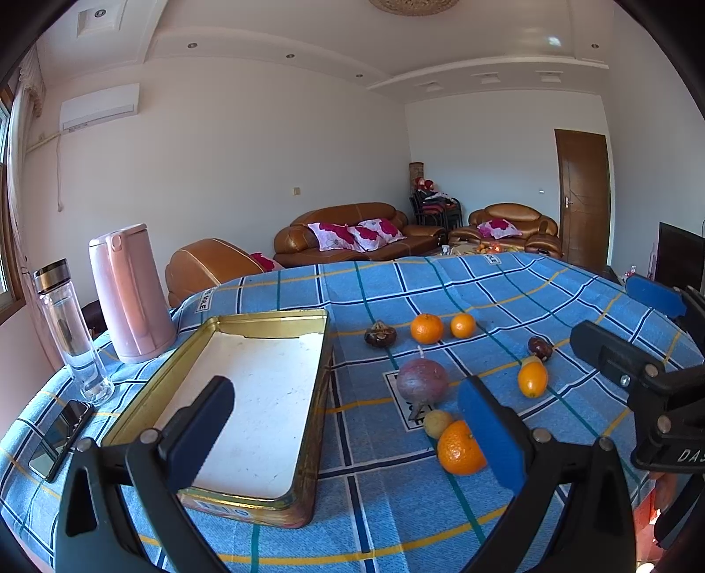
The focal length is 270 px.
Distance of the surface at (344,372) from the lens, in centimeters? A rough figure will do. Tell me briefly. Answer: The distance from the camera to the surface at (344,372) is 32 cm.
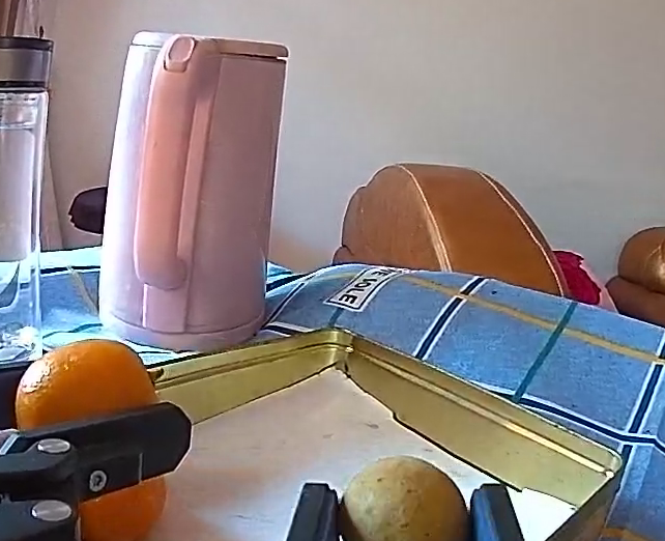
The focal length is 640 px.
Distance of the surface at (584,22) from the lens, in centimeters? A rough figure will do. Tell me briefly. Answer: The distance from the camera to the surface at (584,22) is 238 cm.
